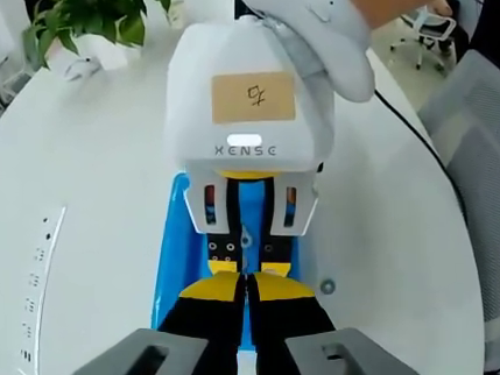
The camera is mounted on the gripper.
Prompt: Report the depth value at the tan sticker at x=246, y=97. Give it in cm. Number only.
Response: 7.2

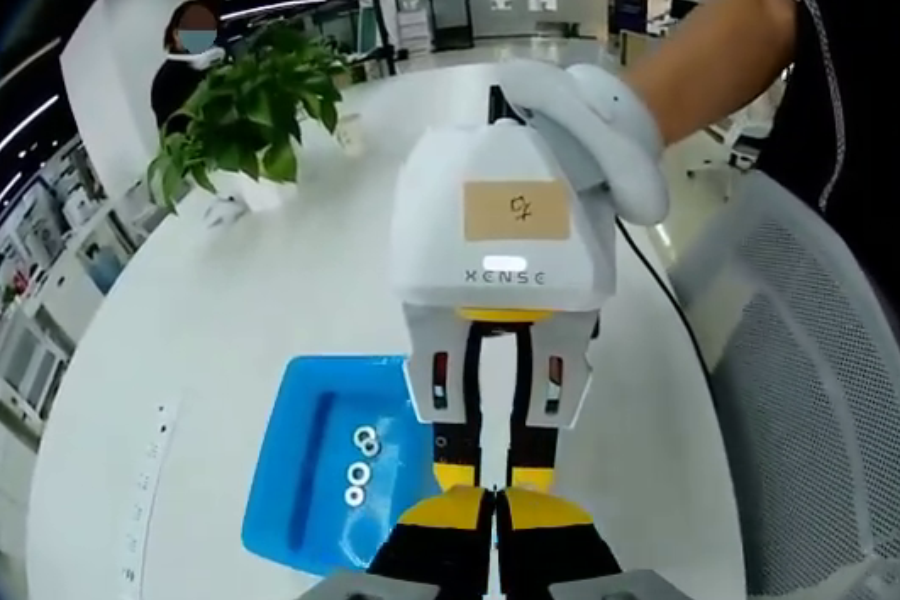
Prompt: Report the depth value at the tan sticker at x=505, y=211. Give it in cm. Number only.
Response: 8.3

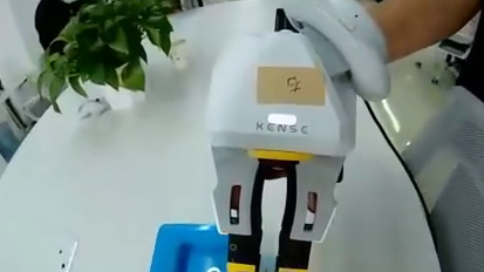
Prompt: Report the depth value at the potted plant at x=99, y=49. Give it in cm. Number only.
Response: 40.8

